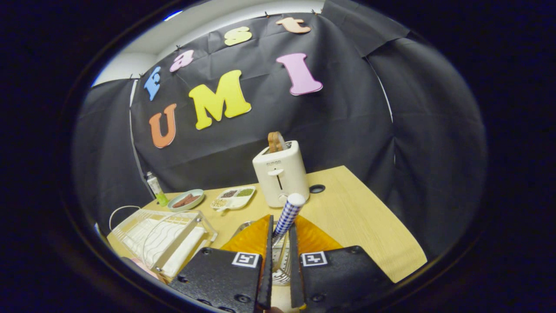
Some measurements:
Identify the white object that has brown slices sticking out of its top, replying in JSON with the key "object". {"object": "toaster"}
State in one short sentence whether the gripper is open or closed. The gripper is closed around a blue-and-white patterned handle.
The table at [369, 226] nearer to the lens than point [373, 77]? Yep
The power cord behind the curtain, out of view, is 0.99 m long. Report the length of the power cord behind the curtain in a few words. 0.99 m
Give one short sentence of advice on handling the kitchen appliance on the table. Avoid touching the toaster's top slots, as they may be hot.
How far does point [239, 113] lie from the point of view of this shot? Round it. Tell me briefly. Roughly 62 centimetres from the viewpoint.
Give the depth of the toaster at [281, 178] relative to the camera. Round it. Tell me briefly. Maybe 34 centimetres.
